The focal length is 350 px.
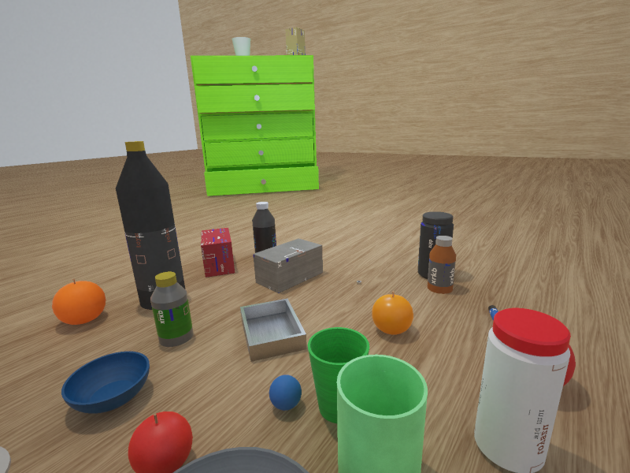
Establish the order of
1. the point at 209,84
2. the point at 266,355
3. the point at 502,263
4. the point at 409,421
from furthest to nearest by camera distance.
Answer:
1. the point at 209,84
2. the point at 502,263
3. the point at 266,355
4. the point at 409,421

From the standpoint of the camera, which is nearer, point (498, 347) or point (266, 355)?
point (498, 347)

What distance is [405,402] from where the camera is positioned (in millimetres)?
347

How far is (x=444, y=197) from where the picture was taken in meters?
1.537

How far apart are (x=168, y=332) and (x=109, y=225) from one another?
91.7 cm

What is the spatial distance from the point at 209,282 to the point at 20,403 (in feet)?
1.233

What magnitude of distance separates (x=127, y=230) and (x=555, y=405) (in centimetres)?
65.9

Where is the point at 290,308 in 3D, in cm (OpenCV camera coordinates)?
(-4.2, 12.5, 60.1)

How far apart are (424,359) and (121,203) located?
0.564 m

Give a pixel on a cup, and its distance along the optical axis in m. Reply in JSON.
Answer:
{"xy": [326, 372], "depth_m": 0.372}

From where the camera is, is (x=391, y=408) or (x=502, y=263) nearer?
(x=391, y=408)

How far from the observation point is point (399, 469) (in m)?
0.293

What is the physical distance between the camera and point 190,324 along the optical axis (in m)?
0.572

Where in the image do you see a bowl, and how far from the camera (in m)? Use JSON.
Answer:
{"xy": [106, 382], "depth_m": 0.471}

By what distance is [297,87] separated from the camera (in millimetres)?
1659

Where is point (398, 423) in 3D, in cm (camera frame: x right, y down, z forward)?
(6.7, 15.0, 27.7)

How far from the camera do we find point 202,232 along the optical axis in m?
0.874

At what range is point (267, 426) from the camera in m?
0.401

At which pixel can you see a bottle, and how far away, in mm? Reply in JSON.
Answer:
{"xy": [442, 266], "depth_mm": 673}

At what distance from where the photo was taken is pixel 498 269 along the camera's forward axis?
2.607ft
